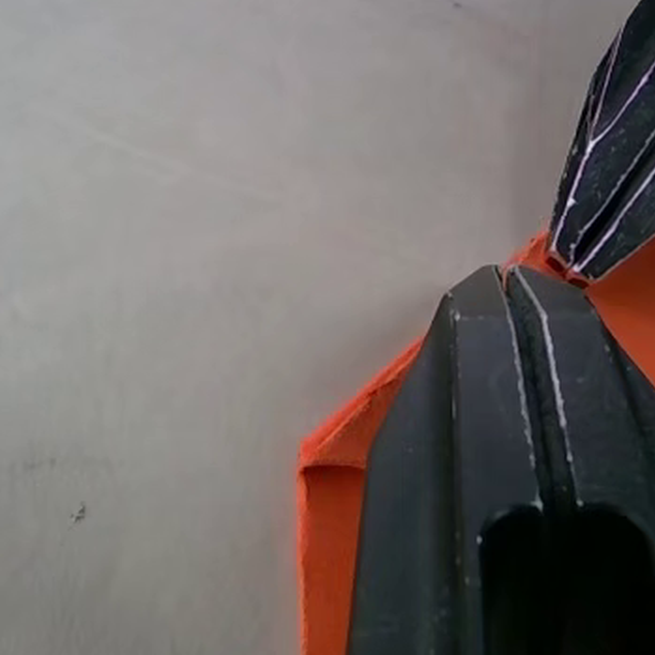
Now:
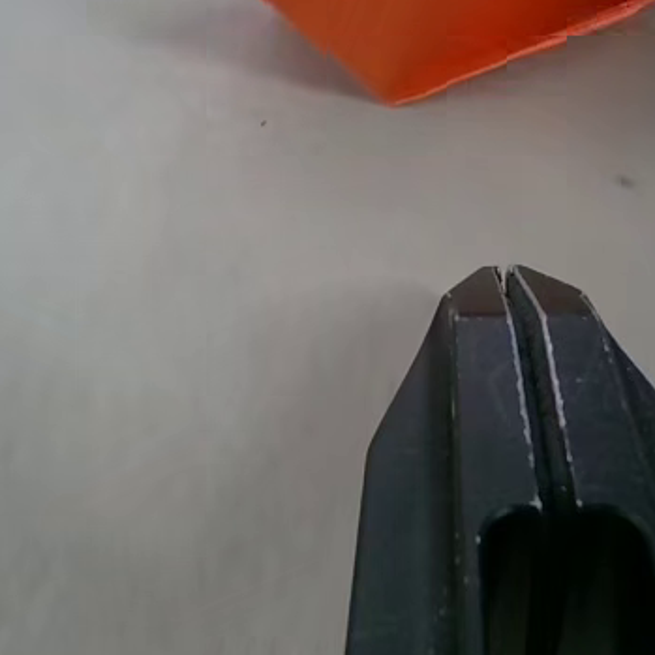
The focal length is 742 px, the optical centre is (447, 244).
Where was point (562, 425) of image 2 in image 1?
on the gripper
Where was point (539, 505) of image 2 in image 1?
on the gripper
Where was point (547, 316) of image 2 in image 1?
on the gripper
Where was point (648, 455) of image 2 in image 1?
on the gripper
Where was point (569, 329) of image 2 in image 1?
on the gripper
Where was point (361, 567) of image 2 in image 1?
on the gripper
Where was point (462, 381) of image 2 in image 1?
on the gripper
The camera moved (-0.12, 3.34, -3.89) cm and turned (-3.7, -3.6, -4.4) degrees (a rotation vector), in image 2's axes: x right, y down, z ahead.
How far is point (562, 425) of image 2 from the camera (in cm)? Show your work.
In image 1: it moves with the camera, so can't triangulate
Depth ≈ 6.2 cm
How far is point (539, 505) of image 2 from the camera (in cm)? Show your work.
In image 1: it moves with the camera, so can't triangulate
Depth ≈ 5.7 cm
